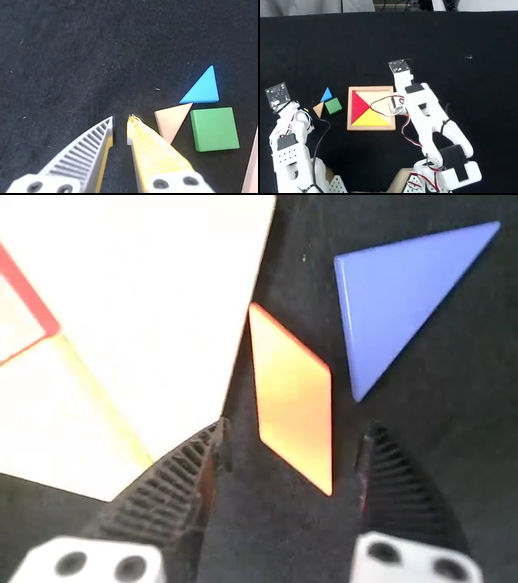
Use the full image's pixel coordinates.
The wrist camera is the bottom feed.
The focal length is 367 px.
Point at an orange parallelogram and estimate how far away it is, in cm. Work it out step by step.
Position in the image: (293, 406)
Edge pixels: (257, 402), (331, 396)
Apparent size = √((331 - 257)² + (402 - 396)²) = 74 px
Real size ≈ 2.7 cm
Depth = focal length × real size / apparent size = 367 × 2.7 / 74 = 13.4 cm
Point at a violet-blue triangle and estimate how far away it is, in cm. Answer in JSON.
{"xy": [394, 296], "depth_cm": 11.4}
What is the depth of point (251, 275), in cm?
11.9
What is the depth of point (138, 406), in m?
0.136
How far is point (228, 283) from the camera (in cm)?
12.1
